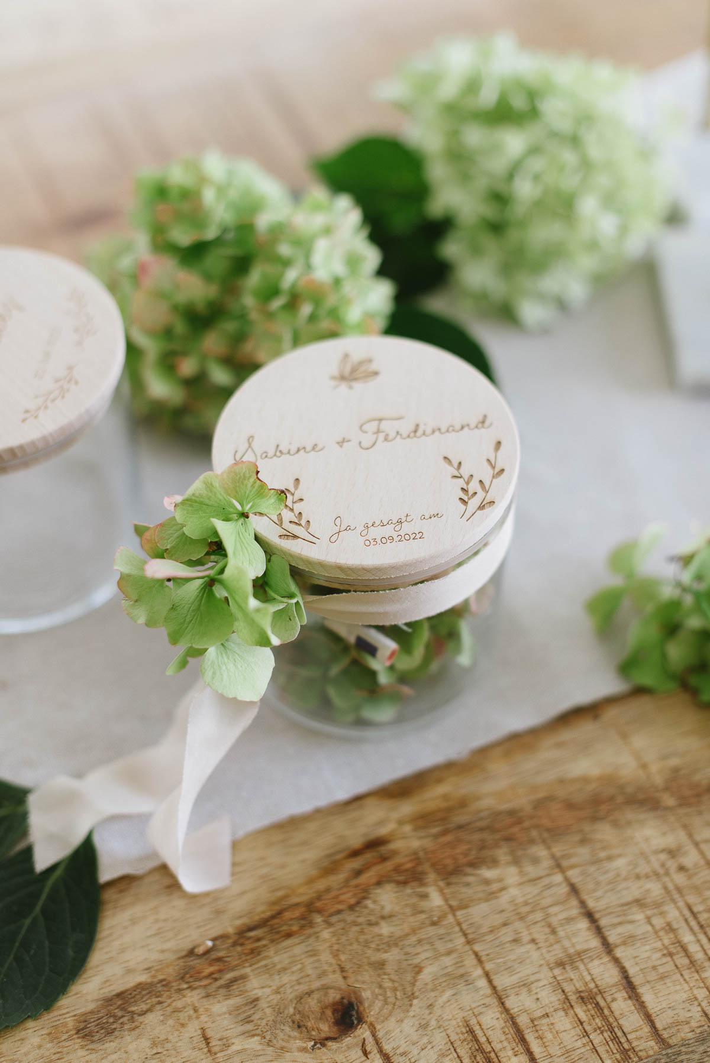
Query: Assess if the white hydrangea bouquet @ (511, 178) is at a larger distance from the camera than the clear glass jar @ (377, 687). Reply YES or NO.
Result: YES
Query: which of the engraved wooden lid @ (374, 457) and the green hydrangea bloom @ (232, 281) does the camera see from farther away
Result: the green hydrangea bloom
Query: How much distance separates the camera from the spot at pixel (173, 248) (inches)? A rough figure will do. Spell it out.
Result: twenty-one inches
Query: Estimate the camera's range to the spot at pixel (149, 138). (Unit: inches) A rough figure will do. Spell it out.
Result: twenty-seven inches
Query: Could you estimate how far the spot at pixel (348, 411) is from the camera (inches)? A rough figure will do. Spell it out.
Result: eighteen inches
